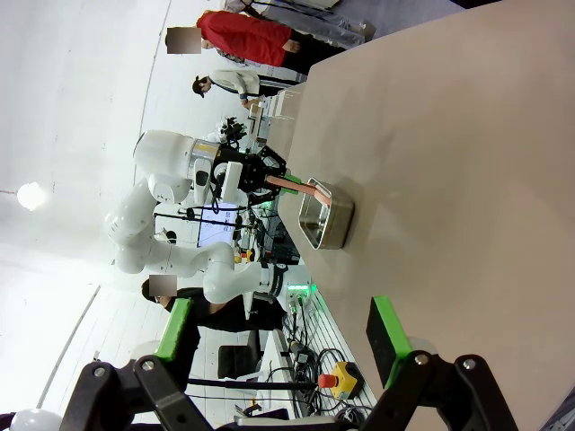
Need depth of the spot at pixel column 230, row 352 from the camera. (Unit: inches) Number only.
120.3
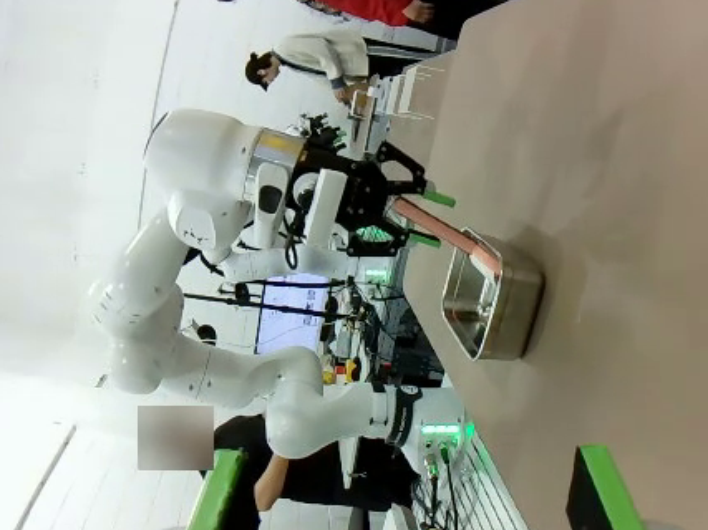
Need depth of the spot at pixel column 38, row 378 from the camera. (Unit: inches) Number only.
157.1
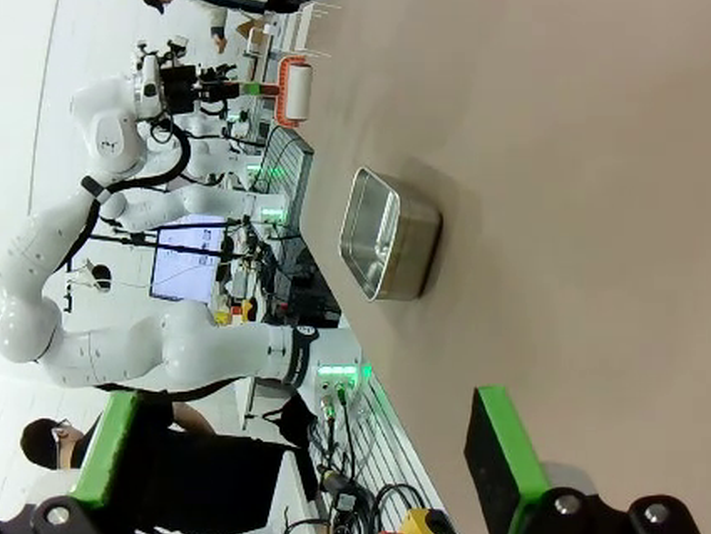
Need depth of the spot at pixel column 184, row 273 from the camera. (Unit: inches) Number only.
121.7
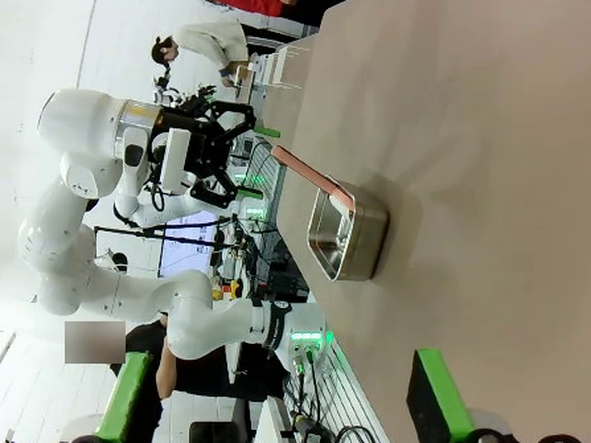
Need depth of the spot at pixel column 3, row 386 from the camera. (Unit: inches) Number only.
111.7
